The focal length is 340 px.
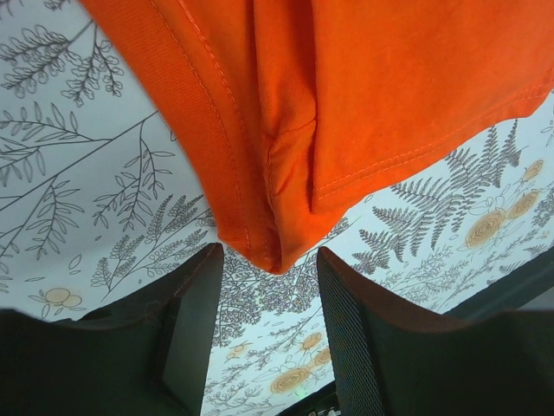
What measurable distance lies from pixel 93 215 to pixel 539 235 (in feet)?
1.310

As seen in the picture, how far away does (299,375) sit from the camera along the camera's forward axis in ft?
1.020

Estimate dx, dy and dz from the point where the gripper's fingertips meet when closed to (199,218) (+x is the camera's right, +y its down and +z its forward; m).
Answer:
(-0.033, -0.014, 0.016)

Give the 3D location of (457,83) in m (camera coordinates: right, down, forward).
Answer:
(0.083, -0.056, 0.148)

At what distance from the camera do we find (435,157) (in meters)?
0.173

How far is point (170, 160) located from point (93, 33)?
0.171 feet

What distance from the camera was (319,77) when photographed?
11.5 cm

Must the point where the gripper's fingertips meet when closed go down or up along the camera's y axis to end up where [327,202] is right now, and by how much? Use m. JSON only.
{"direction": "up", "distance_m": 0.022}

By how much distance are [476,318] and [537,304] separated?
151mm

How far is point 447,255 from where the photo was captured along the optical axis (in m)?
0.287

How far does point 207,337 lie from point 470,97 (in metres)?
0.154

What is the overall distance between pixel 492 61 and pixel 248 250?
0.141 metres

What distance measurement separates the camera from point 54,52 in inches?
4.17

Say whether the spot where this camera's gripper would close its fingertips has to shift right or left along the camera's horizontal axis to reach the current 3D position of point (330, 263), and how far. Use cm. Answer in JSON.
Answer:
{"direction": "right", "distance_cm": 2.2}

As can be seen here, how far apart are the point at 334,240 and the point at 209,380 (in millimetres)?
146

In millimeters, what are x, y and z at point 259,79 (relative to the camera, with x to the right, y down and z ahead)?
(-4, -45, 116)

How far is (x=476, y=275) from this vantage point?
0.334 metres

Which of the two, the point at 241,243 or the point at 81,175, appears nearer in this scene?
the point at 81,175

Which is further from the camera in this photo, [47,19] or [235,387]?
[235,387]

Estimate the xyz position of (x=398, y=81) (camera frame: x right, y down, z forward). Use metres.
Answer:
(0.054, -0.054, 0.141)

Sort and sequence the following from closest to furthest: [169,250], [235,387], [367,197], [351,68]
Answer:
[351,68], [169,250], [367,197], [235,387]

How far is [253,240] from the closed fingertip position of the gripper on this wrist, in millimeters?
18

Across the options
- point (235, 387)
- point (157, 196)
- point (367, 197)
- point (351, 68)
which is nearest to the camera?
point (351, 68)

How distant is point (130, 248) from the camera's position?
0.160 m

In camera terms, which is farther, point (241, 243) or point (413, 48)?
point (241, 243)

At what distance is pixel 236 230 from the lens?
0.164 m

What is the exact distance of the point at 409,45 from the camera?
0.135 m
